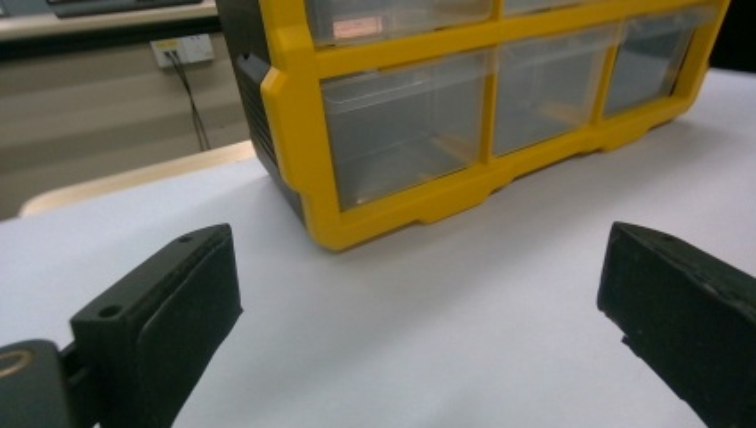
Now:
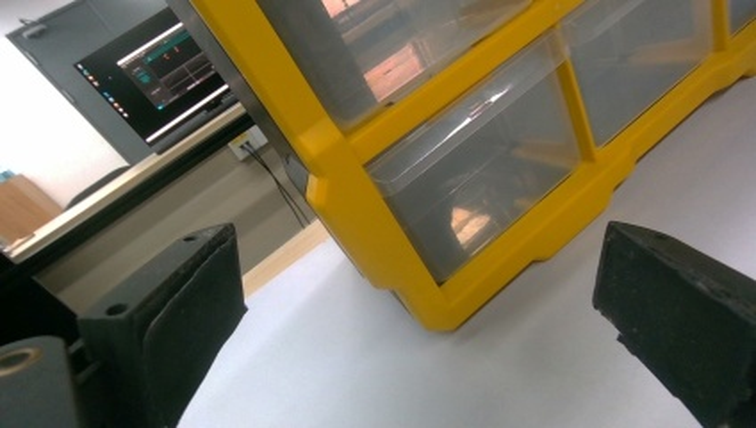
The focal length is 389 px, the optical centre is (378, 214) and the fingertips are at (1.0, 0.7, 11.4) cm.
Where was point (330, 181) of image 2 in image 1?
[289, 77]
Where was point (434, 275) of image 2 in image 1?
[339, 199]
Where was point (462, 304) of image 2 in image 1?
[353, 231]
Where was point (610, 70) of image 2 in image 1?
[523, 110]
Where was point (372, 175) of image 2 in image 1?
[323, 91]
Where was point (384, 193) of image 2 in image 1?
[326, 110]
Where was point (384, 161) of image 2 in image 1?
[336, 85]
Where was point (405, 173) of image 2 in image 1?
[348, 102]
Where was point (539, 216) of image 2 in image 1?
[431, 188]
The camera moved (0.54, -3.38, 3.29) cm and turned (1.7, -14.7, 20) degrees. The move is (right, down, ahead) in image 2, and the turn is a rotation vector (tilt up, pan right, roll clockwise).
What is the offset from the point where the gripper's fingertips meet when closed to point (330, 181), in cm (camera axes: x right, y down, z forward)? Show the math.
Same point in image 1: (289, 77)
Lens distortion: small
Corrected for the turn = (289, 77) rotated by (-1.7, 14.7, -20) degrees = (351, 115)
Shift in y = 115 − 181 = -66 px
Pixels from centre = 115 − 214 = -99 px
Depth = (focal length × move down − pixels from centre × move ahead) / shift = (389 × (-3.38) − (-99) × 3.29) / (-66) = (-1314.82 − (-325.71)) / (-66) = -989.11 / (-66) = 15.0 cm
Right of the camera = (x − centre x) × depth / focal length = (330 − 378) × 15.0 / 389 = -1.9 cm
Down from the camera = (y − centre y) × depth / focal length = (181 − 214) × 15.0 / 389 = -1.3 cm
Offset = (right, down, depth) − fingertips = (-1.9, -1.3, 15.0) − (1.0, 0.7, 11.4) = (-2.9, -2.0, 3.6) cm
If I closed now, would that point be between the fingertips? no
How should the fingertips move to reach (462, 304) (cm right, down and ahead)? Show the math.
Same point in image 1: (353, 231)
Lens distortion: small
Corrected for the turn = (353, 231) rotated by (-1.7, 14.7, -20) degrees = (461, 233)
Shift in y = 233 − 304 = -71 px
Pixels from centre = 233 − 214 = 19 px
Depth = (focal length × move down − pixels from centre × move ahead) / shift = (389 × (-3.38) − 19 × 3.29) / (-71) = (-1314.82 − 62.51) / (-71) = -1377.33 / (-71) = 19.4 cm
Right of the camera = (x − centre x) × depth / focal length = (462 − 378) × 19.4 / 389 = 4.2 cm
Down from the camera = (y − centre y) × depth / focal length = (304 − 214) × 19.4 / 389 = 4.5 cm
Offset = (right, down, depth) − fingertips = (4.2, 4.5, 19.4) − (1.0, 0.7, 11.4) = (3.2, 3.8, 8.0) cm
If I closed now, would that point be between the fingertips? no
